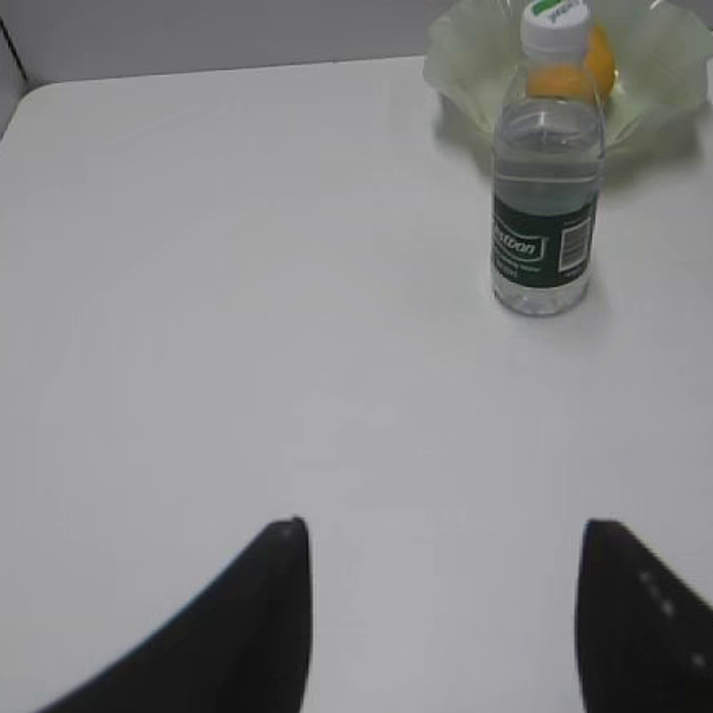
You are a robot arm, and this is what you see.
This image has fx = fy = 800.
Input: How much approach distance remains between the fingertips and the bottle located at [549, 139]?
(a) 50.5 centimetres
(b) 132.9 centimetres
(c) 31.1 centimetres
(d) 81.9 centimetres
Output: (c)
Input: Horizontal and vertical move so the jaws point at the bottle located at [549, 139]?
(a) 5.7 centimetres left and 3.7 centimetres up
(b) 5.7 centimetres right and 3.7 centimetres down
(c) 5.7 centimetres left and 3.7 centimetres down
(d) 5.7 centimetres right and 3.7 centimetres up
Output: (d)
